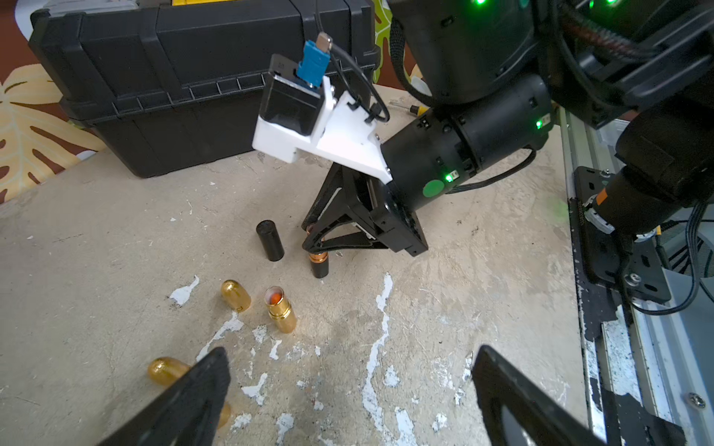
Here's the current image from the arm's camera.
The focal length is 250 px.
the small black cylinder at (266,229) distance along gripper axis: 165 mm.
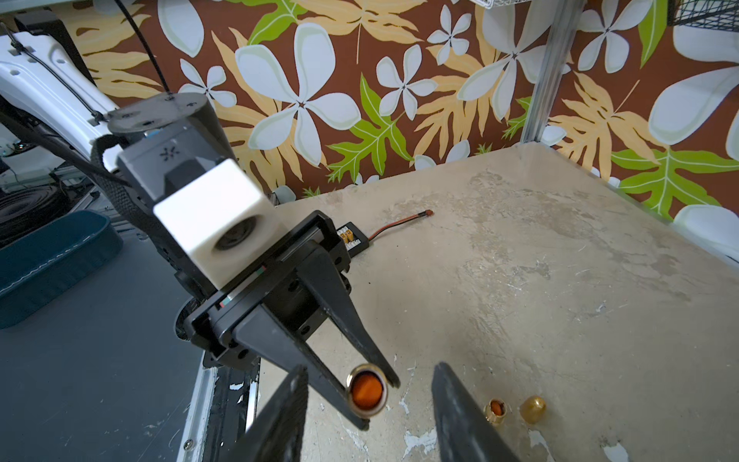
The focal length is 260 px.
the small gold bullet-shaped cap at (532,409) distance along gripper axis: 105 mm.
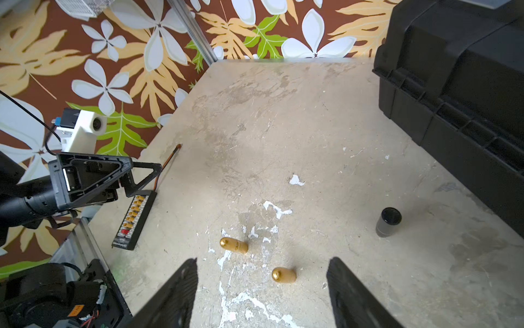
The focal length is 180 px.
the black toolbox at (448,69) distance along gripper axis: 157 mm.
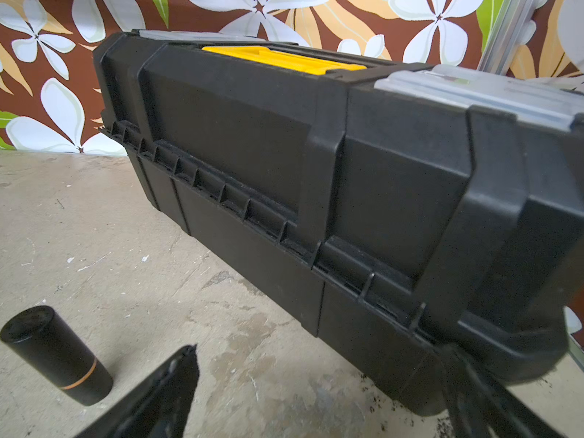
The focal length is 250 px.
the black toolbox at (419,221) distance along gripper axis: 30 mm.
